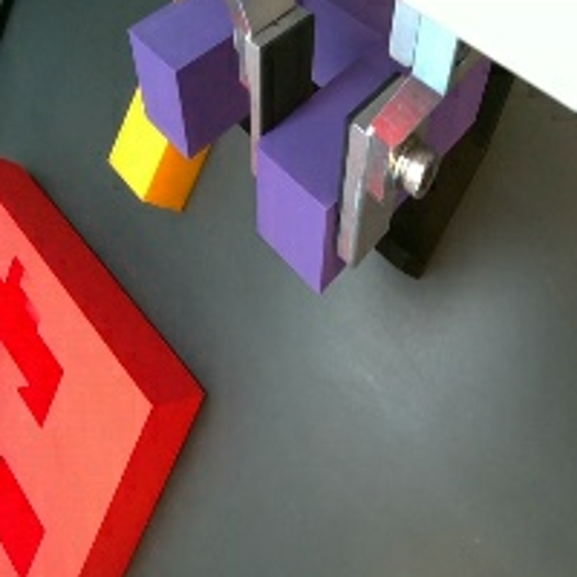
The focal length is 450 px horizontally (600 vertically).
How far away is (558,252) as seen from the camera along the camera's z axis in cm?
21.3

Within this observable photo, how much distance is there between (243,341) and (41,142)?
22.7cm

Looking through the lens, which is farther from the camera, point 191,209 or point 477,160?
point 191,209

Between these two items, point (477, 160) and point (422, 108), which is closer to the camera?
point (422, 108)

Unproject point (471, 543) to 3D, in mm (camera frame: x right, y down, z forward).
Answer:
(91, 95, 223)

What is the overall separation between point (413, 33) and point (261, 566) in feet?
0.793

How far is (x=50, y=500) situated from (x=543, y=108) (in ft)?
1.048

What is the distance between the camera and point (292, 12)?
143 mm

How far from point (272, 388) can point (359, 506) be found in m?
0.070

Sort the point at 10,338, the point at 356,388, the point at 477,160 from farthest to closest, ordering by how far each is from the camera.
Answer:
the point at 10,338, the point at 356,388, the point at 477,160

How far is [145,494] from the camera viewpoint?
28.4 cm

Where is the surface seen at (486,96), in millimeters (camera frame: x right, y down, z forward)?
(91, -66, 206)

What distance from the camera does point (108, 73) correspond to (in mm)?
341

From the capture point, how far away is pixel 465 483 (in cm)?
22.6

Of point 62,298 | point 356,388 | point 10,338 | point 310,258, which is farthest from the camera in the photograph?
point 10,338

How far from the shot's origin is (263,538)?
27.1cm

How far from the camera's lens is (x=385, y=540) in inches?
9.49

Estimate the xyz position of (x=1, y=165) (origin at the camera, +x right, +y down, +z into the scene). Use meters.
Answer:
(-0.223, -0.072, 0.348)

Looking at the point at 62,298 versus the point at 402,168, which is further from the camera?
the point at 62,298

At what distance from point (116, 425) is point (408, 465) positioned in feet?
0.526

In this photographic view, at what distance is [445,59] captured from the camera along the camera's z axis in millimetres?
103

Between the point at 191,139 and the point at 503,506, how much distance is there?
0.637 feet

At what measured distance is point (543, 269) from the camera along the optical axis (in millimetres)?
215
